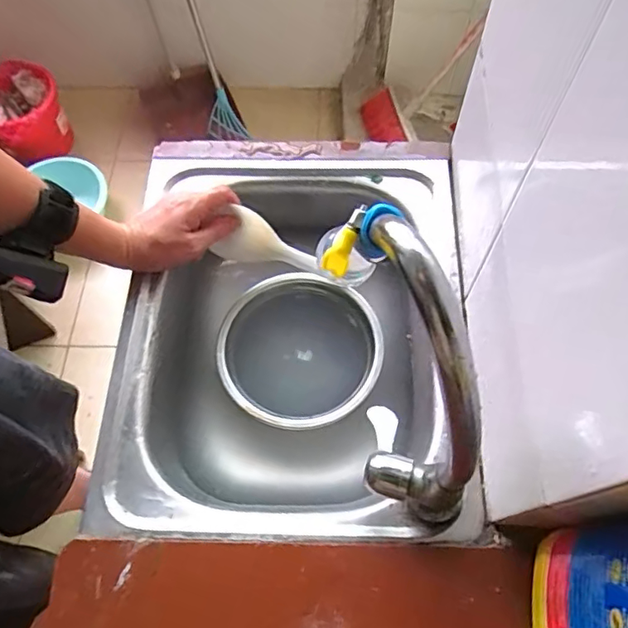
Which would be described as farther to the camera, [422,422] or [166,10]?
[166,10]

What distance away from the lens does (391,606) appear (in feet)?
1.288

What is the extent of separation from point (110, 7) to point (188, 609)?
156.5 cm

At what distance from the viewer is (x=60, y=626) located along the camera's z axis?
388mm

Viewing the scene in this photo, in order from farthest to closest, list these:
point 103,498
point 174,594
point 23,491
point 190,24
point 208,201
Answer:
point 190,24, point 23,491, point 208,201, point 103,498, point 174,594

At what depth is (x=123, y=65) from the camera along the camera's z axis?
1.585m

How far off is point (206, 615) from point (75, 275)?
3.896 ft

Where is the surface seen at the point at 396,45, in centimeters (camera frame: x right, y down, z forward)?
(21.8, -70.9, 141.9)

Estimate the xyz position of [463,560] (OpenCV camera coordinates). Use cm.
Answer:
(11.2, 18.5, 40.3)

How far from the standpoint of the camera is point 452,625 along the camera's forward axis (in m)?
0.385

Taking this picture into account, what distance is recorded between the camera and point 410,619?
38.9cm

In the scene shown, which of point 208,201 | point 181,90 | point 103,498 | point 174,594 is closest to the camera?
point 174,594

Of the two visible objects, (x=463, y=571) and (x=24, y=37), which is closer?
(x=463, y=571)

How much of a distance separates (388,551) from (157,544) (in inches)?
6.95

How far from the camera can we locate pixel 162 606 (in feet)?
1.293

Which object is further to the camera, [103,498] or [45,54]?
[45,54]

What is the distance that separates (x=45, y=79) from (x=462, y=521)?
1.613 meters

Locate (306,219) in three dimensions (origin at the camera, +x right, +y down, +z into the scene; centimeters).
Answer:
(-0.8, -11.0, 62.4)

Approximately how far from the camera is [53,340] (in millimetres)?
1336

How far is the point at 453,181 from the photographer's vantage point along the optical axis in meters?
0.580

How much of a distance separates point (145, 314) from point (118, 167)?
1.302m

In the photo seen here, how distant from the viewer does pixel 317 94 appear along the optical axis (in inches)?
67.67

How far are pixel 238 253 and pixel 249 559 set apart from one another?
0.302 metres
